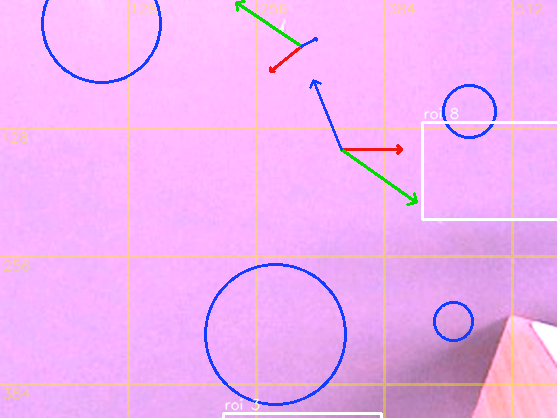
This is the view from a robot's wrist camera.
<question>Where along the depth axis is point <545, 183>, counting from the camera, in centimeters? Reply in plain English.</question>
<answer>The image puts point <545, 183> at a depth of 52.0 cm.</answer>
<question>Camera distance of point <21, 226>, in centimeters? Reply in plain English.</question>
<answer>Seen from the camera, point <21, 226> lies at a depth of 56.1 cm.</answer>
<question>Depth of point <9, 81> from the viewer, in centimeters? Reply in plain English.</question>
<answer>The camera is separated from point <9, 81> by 54.1 cm.</answer>
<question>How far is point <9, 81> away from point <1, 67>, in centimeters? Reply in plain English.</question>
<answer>From point <9, 81> to point <1, 67> it is 1.0 cm.</answer>
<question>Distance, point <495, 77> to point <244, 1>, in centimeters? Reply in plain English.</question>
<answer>Measured in 3D, the distance from point <495, 77> to point <244, 1> is 17.2 cm.</answer>
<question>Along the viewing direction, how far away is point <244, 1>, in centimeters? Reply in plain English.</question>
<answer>In this image, the depth of point <244, 1> is roughly 51.6 cm.</answer>
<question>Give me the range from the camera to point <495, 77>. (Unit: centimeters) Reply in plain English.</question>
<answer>The camera is separated from point <495, 77> by 51.0 cm.</answer>
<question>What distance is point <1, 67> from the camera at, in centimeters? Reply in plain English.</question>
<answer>Point <1, 67> lies at roughly 54.0 cm from the camera.</answer>
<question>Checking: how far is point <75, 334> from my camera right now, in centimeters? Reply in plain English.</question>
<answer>The range from the camera to point <75, 334> is 57.4 cm.</answer>
